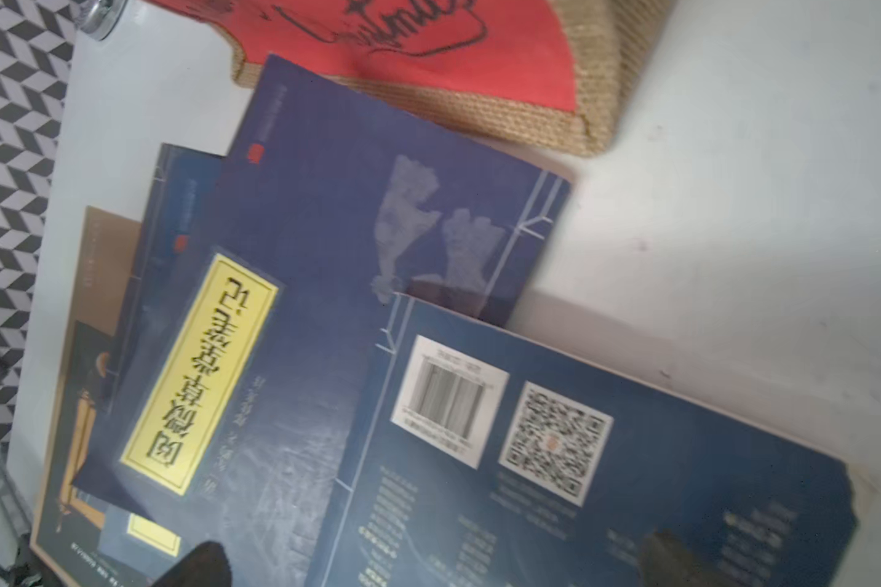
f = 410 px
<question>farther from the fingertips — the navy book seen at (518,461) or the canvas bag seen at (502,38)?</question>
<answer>canvas bag</answer>
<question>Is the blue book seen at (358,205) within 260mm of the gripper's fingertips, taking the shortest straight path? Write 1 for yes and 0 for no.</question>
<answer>1</answer>
